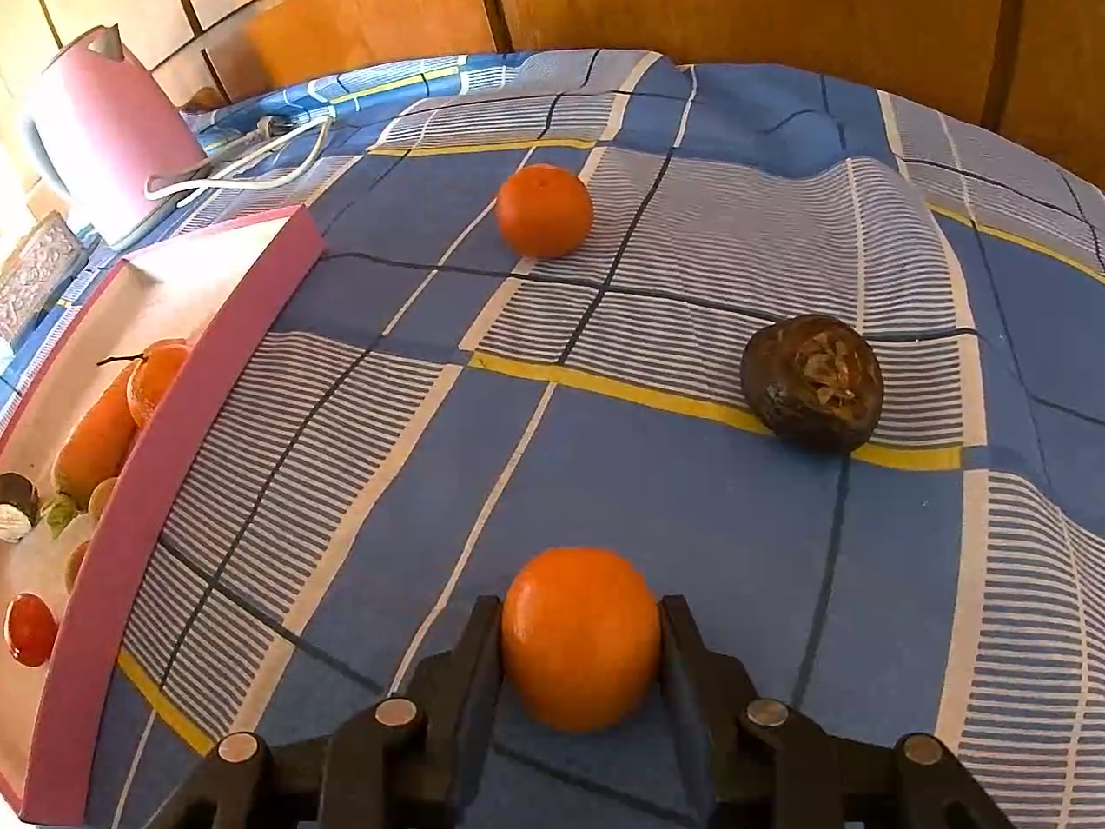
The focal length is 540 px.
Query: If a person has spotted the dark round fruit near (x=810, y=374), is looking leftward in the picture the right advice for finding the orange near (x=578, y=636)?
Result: yes
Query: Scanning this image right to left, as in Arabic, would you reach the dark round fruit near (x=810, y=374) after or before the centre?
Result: before
